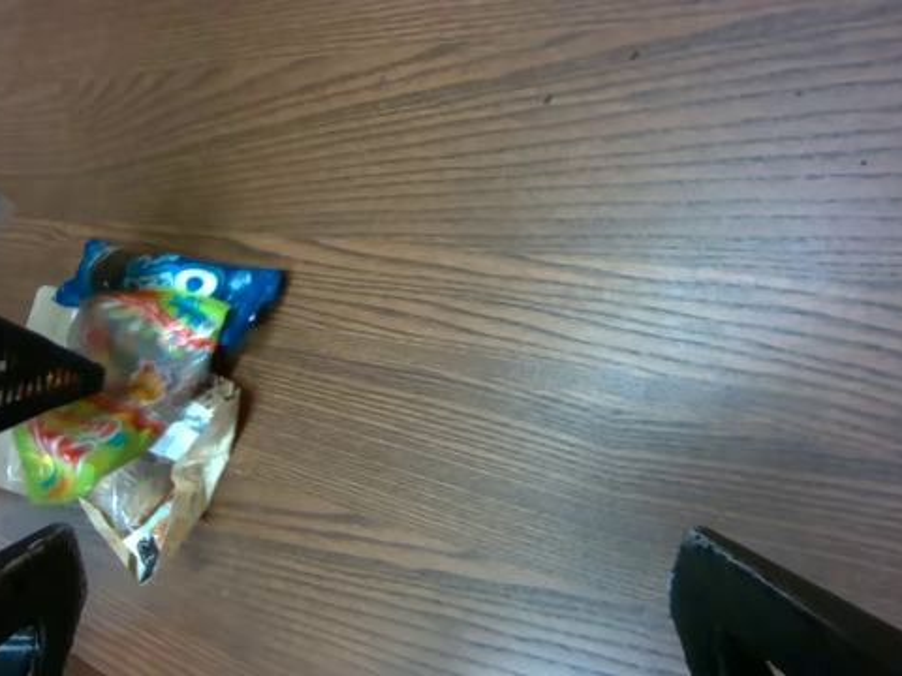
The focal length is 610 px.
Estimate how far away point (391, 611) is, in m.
0.354
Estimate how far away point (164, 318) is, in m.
0.381
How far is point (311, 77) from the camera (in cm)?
40.3
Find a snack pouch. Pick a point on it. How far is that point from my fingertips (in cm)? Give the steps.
Where the fingertips would meet: at (372, 558), depth ≈ 9.5 cm
Snack pouch: at (147, 331), depth ≈ 37.8 cm
Forward = object depth − fingertip depth = 37.8 − 9.5 = 28.3 cm
Right of the fingertips ≈ -14.0 cm
Down from the fingertips ≈ -3.7 cm
Total distance = √(forward² + right² + down²) = √(28.3² + (-14.0)² + (-3.7)²) = 31.8 cm
